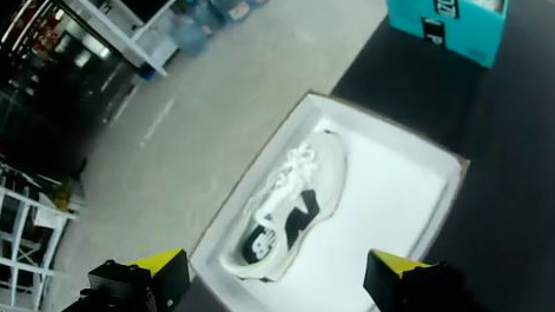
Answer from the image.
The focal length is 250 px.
Would the teal shoebox mostly fit inside a crop of the image's right half?
A. no
B. yes
B. yes
Rejecting the object shown lower in the frame, which of the shoe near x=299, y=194 or the teal shoebox would be chosen?
A. the teal shoebox
B. the shoe
A. the teal shoebox
Which of the teal shoebox or the shoe does not have the other one to its left, from the camera's view?
A. the shoe
B. the teal shoebox
A. the shoe
